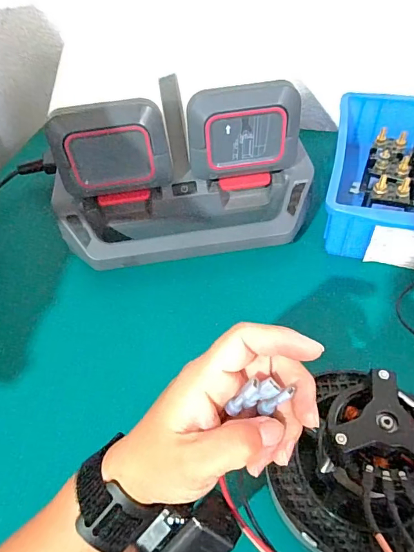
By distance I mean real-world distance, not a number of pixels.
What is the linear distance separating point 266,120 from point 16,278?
31.6cm

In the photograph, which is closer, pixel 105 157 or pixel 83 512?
pixel 83 512

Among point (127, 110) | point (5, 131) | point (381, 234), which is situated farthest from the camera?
point (5, 131)

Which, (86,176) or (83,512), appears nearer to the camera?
(83,512)

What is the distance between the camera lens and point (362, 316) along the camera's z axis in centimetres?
40.5

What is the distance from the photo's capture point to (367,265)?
0.44 meters

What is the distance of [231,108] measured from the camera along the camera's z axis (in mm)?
378

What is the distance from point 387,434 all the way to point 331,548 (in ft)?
0.29

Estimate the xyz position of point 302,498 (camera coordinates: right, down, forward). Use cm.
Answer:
(6.3, 14.7, 26.7)

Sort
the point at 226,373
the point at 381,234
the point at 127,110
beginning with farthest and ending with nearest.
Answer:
the point at 381,234, the point at 127,110, the point at 226,373

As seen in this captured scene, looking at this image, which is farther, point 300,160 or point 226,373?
point 300,160

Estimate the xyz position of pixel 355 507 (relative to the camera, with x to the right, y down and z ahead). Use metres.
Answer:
(0.095, 0.148, 0.259)

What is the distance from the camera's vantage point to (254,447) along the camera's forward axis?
0.656 ft

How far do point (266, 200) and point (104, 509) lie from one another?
34.7 centimetres

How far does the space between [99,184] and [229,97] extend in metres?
0.15

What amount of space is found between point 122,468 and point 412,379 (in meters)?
0.28

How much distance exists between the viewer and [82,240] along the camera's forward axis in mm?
419

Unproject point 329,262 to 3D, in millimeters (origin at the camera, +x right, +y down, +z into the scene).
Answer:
(135, -15, 446)

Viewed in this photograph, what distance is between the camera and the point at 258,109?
38.0 centimetres

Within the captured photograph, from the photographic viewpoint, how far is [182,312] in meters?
0.47

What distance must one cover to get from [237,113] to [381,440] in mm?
297

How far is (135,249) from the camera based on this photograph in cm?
43.2

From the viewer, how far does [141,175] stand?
40.7cm
